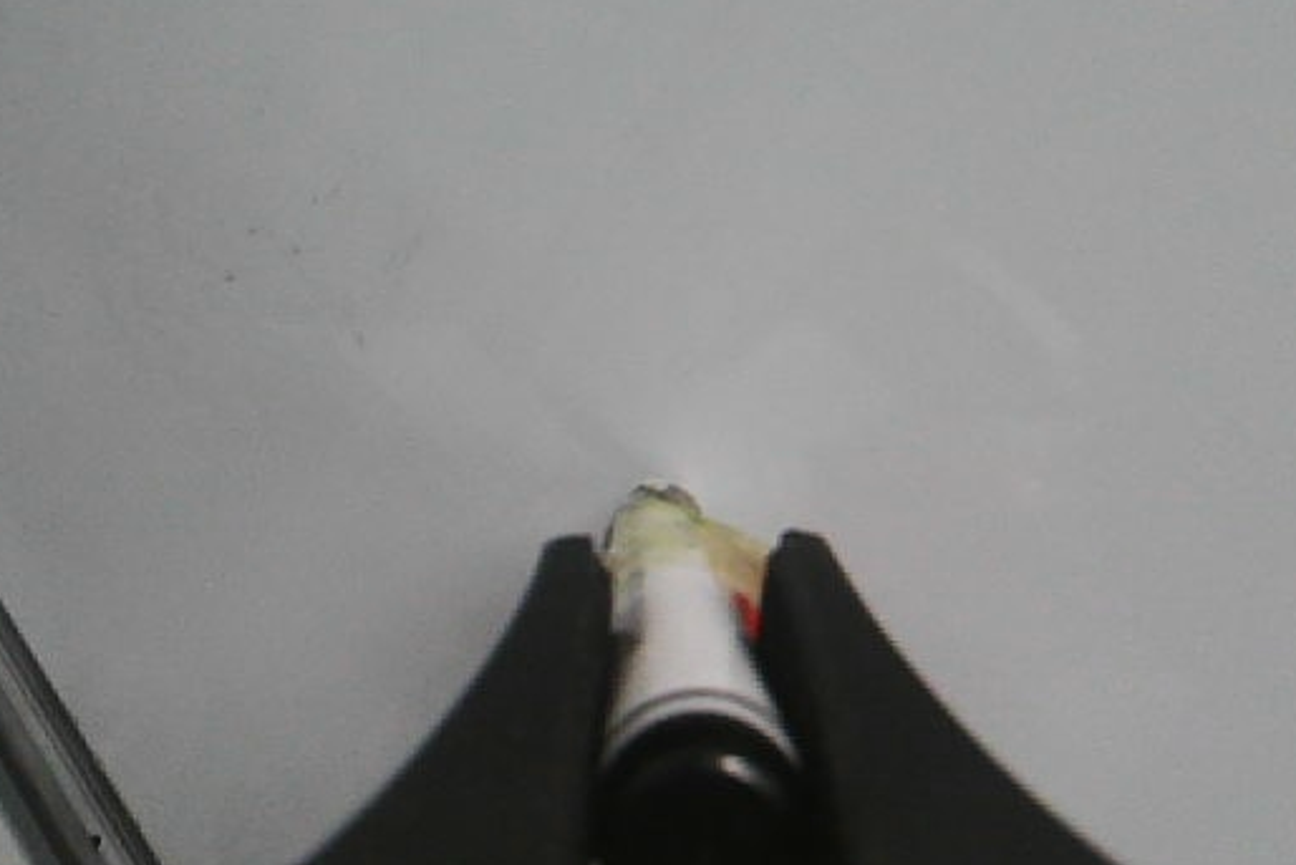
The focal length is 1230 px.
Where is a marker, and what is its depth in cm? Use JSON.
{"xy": [697, 765], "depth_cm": 8.0}
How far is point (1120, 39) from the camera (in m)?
0.175
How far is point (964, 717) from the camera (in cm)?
18.6
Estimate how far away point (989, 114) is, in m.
0.182
